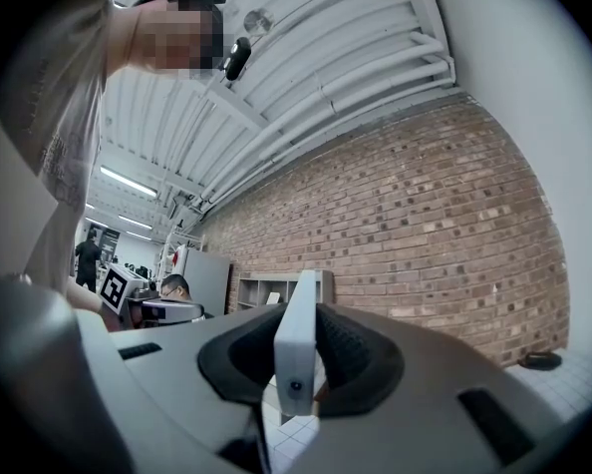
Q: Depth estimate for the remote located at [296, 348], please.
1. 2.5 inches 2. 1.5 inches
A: 1. 2.5 inches
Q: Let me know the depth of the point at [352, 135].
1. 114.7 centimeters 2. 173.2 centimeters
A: 1. 114.7 centimeters
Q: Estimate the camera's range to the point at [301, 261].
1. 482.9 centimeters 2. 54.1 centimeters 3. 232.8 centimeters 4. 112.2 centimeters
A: 4. 112.2 centimeters
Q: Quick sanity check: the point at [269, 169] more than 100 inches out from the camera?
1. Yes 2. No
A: 2. No
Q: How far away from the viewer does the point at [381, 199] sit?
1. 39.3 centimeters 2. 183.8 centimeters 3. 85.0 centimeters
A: 3. 85.0 centimeters
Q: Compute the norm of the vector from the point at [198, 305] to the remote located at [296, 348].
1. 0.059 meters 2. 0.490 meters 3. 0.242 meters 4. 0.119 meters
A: 3. 0.242 meters
